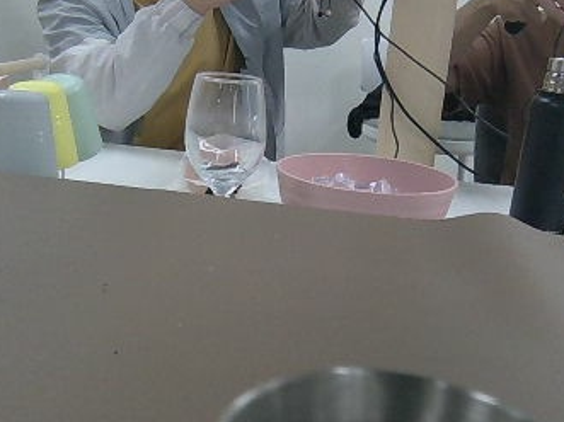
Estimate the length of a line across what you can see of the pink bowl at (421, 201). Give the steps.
Actual size ≈ 17.9 cm
Edges: (278, 174), (453, 193)
Size in pixels = √((453 - 278)² + (193 - 174)²) = 176 px
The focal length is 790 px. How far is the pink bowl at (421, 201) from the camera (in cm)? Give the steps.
Distance from the camera = focal length × actual size / size in pixels = 790 × 17.9 / 176 = 80.3 cm
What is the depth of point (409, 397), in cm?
11.8
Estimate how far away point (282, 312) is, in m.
0.445
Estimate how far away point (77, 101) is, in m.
0.867
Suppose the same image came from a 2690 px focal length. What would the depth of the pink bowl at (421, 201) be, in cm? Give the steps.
Distance from the camera = focal length × actual size / size in pixels = 2690 × 17.9 / 176 = 273.6 cm
